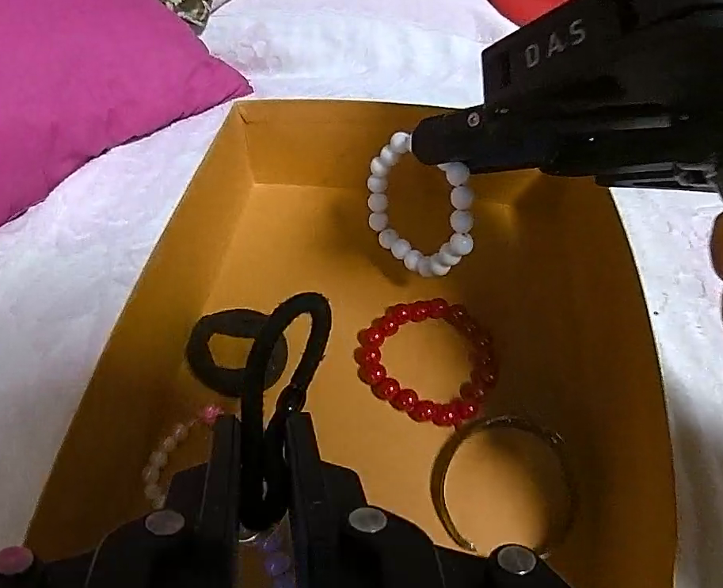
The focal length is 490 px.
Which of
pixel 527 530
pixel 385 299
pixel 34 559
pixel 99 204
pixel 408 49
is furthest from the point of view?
pixel 408 49

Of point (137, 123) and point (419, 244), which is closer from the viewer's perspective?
point (419, 244)

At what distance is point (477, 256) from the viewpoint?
0.26 meters

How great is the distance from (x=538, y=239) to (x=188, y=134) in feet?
0.93

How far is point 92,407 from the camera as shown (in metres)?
0.14

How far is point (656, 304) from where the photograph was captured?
10.10 inches

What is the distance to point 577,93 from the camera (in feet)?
0.32

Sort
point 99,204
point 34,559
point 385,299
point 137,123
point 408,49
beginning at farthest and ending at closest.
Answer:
point 408,49 → point 137,123 → point 99,204 → point 385,299 → point 34,559

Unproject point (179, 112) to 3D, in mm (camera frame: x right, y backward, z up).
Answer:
(-153, -384, 162)

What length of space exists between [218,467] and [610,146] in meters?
0.16

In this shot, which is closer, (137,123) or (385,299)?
(385,299)

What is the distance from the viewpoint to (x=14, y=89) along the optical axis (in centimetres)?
26.6

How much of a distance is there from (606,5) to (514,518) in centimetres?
17.1

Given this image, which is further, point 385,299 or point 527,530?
point 385,299

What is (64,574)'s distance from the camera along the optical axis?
5.8 cm

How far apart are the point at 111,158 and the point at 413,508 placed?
1.094 ft

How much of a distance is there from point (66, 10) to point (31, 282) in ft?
0.80

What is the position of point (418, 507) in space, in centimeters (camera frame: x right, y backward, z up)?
(2.5, -17.3, -8.0)

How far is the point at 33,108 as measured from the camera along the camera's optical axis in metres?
0.28

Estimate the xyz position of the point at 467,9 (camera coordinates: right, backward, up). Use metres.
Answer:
(0.150, -0.528, 0.349)

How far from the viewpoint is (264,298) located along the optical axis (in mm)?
236

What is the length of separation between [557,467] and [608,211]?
115 millimetres

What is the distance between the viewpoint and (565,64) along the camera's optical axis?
93 millimetres
